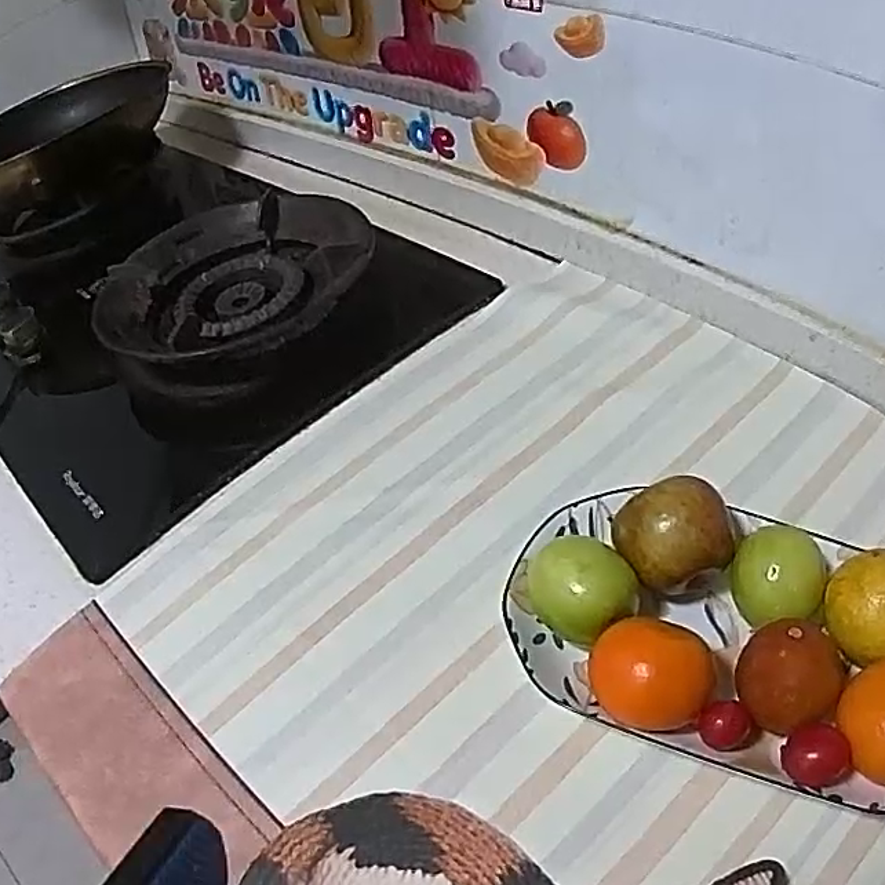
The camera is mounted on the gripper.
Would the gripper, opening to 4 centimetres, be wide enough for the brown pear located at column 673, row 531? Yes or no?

No

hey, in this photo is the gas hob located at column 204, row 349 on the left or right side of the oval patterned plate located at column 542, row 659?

Left

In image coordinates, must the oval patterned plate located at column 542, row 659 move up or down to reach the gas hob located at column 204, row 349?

Up

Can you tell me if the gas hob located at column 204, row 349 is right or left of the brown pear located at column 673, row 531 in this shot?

Left

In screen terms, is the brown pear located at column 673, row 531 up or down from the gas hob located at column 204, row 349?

Down

